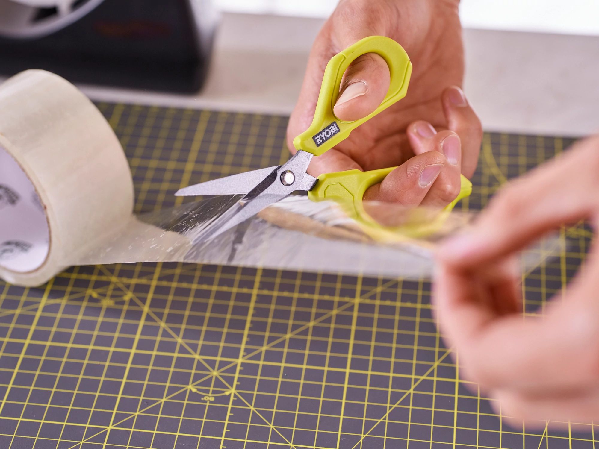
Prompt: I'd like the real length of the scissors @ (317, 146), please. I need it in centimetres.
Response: about 14.0 cm

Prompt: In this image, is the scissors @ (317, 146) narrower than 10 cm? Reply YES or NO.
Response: YES

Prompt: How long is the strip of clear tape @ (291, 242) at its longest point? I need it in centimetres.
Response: about 25.8 cm

